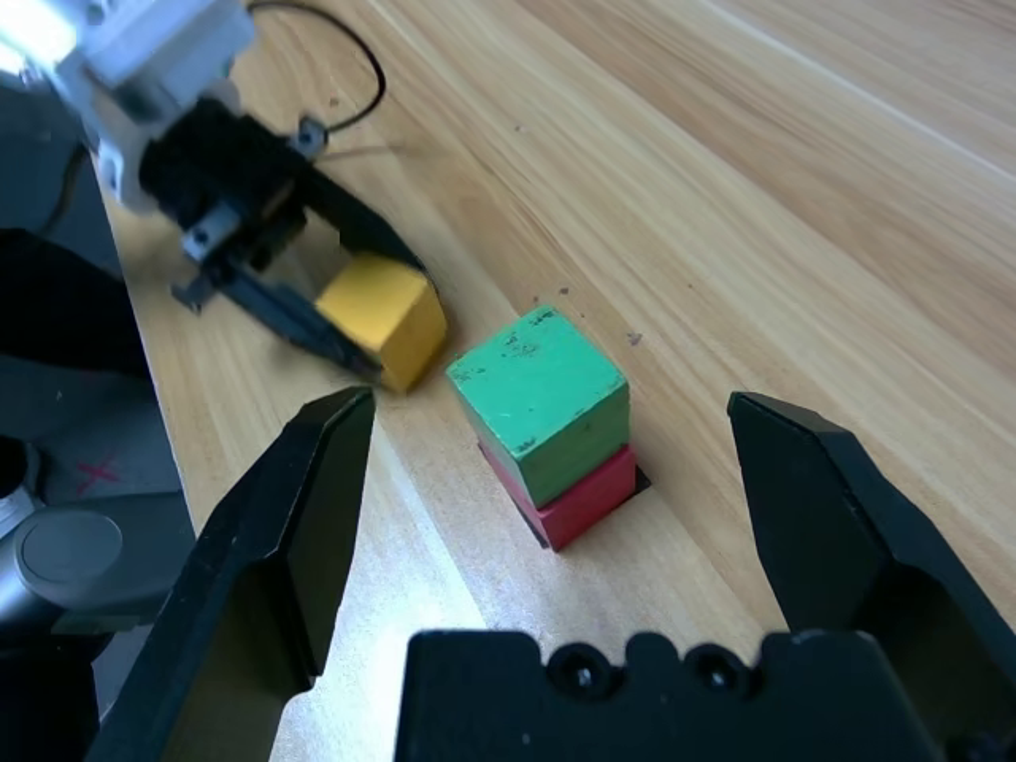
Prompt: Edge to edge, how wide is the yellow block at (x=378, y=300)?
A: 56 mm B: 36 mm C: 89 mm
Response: A: 56 mm

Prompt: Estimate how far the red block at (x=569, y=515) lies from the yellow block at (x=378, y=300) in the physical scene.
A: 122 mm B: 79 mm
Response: A: 122 mm

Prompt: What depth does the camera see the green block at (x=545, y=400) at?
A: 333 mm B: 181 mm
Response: B: 181 mm

